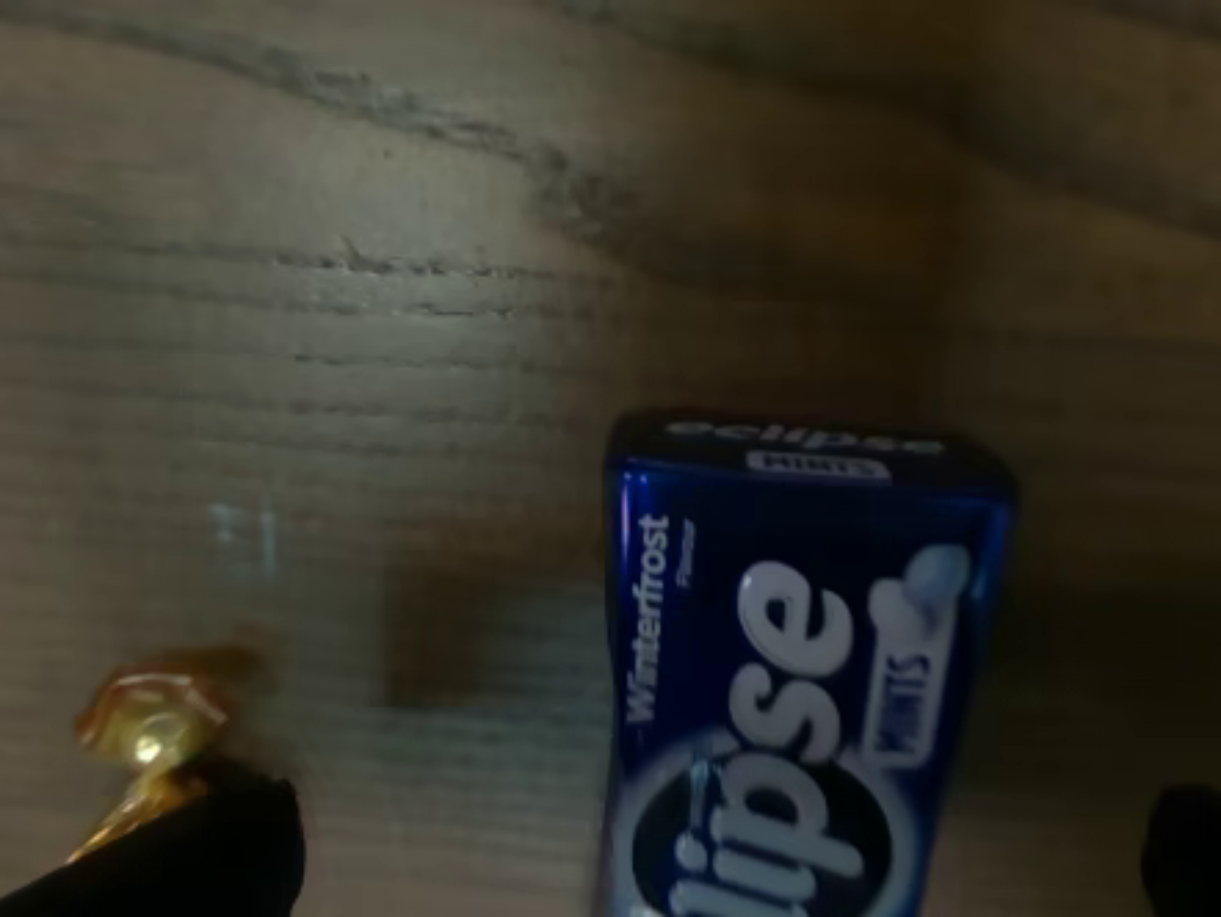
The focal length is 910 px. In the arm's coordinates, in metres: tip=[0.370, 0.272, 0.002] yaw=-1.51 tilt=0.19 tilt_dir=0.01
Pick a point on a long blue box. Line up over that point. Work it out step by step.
Long blue box: at (794, 747)
Spot straight below the gripper: (735, 783)
Offset right in the image ≈ 0.005 m
Offset up in the image ≈ 0.013 m
Image right, in the arm's axes = (cos(yaw), sin(yaw)) = (cos(-1.51), sin(-1.51)) = (0.061, -0.998)
Image up, in the arm's axes = (-sin(yaw), cos(yaw)) = (0.998, 0.061)
Move = offset right · image right + offset up · image up = 0.005 · (0.061, -0.998) + 0.013 · (0.998, 0.061) = (0.013, -0.004) m
Target = tip + move = (0.370, 0.272) + (0.013, -0.004) = (0.383, 0.268) m
Length of the move = √(0.013² + (-0.004)²) = 0.014 m
Lined up before moving (within 0.02 m)? 0.014 < 0.02, so yes
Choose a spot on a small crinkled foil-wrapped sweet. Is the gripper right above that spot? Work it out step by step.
Small crinkled foil-wrapped sweet: at (161, 725)
Spot straight below the gripper: (735, 783)
Offset right in the image ≈ -0.069 m
Offset up in the image ≈ -0.001 m
Image right, in the arm's axes = (cos(yaw), sin(yaw)) = (cos(-1.51), sin(-1.51)) = (0.061, -0.998)
Image up, in the arm's axes = (-sin(yaw), cos(yaw)) = (0.998, 0.061)
Move = offset right · image right + offset up · image up = -0.069 · (0.061, -0.998) + (-0.001) · (0.998, 0.061) = (-0.005, 0.069) m
Target = tip + move = (0.370, 0.272) + (-0.005, 0.069) = (0.365, 0.341) m
Length of the move = √((-0.005)² + 0.069²) = 0.069 m
Lined up (within 0.02 m)? 0.069 ≥ 0.02, so no
